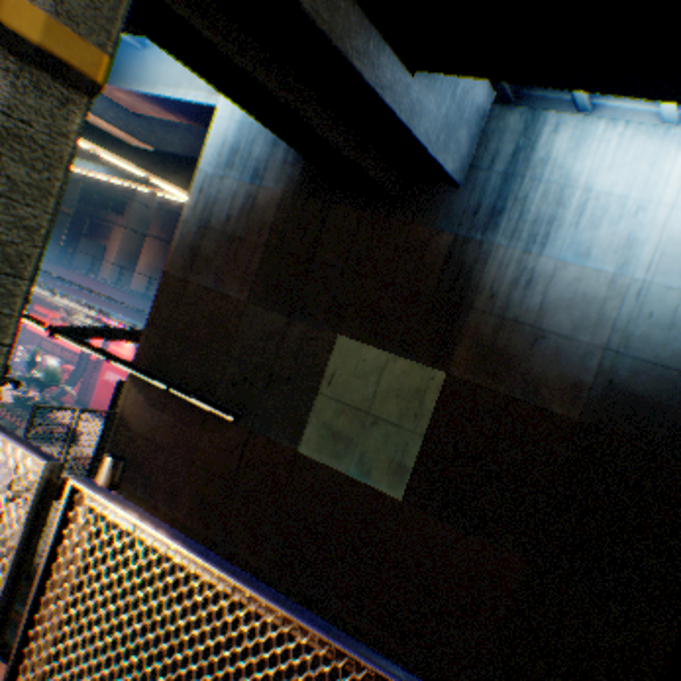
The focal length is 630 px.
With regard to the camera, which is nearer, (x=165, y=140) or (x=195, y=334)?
(x=195, y=334)

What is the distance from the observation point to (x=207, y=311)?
17.6 m

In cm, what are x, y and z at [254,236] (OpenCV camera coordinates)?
(-215, -265, 1716)

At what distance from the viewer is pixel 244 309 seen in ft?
55.5

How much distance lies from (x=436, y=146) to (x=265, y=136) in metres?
6.25

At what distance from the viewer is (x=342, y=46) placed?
9.84 m

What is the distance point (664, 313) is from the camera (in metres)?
11.5

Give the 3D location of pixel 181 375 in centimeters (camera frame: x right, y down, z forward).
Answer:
(-421, 105, 1767)

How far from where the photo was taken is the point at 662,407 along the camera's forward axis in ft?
36.8

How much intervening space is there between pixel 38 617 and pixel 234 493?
46.4 ft

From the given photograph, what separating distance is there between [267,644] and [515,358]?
29.5ft

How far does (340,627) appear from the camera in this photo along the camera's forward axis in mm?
13894

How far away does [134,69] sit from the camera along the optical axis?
20.8m

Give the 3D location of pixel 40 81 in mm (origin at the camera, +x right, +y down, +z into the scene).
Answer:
(-3099, -2682, 7284)

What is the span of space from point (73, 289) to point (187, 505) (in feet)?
43.1

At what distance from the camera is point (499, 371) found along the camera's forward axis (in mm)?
13001

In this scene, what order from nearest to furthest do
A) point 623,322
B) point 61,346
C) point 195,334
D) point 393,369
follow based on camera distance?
point 623,322
point 393,369
point 195,334
point 61,346

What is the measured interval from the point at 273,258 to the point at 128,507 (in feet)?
48.4

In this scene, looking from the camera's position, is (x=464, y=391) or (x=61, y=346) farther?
(x=61, y=346)

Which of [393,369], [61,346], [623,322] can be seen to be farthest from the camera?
[61,346]

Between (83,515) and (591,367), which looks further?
(591,367)

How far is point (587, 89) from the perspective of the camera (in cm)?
958

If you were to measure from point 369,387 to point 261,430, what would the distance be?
10.5ft
